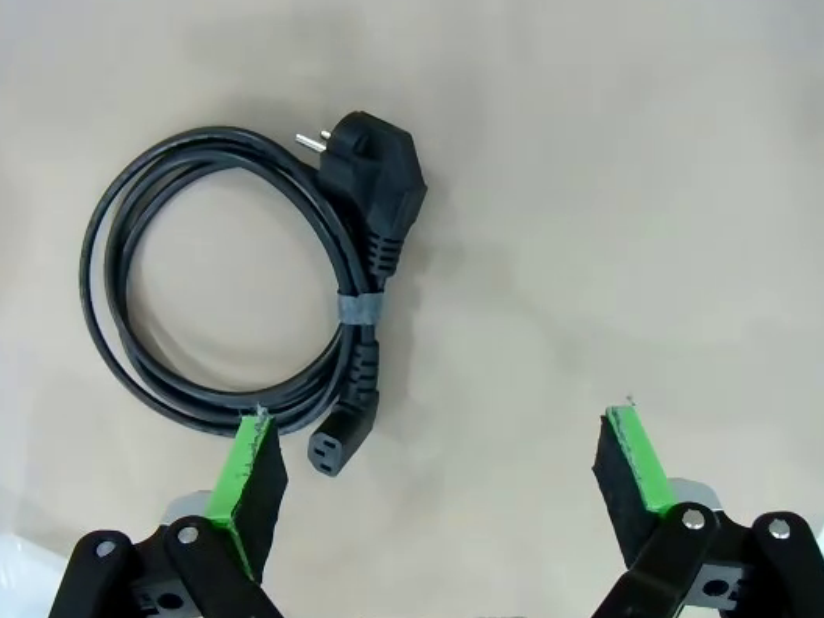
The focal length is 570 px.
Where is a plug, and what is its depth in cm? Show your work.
Location: (370, 177)
Endpoints: (343, 118), (405, 238)
Size in the image = √((405 − 343)² + (238 − 118)²) = 135 px
True size ≈ 5.4 cm
Distance from the camera = focal length × true size ÷ size in the image = 570 × 5.4 ÷ 135 = 22.8 cm
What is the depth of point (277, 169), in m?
0.232
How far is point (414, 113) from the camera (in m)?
0.233
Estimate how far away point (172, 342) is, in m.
0.270
